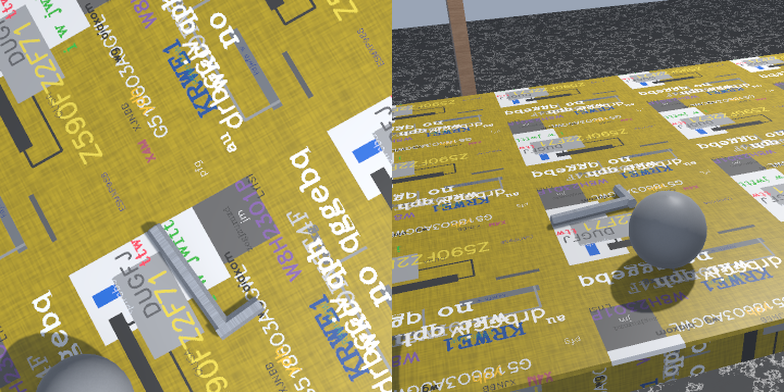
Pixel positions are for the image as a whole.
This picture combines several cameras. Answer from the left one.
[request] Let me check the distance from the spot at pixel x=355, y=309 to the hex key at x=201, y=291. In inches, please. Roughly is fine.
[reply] About 4 in
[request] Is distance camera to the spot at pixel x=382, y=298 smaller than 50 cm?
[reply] Yep
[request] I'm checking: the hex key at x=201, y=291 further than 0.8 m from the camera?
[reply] Nope
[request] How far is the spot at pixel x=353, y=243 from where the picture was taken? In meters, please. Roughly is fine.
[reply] About 0.38 m
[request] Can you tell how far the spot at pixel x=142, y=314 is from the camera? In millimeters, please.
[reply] About 382 mm
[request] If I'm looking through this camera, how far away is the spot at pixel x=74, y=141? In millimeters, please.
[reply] About 394 mm
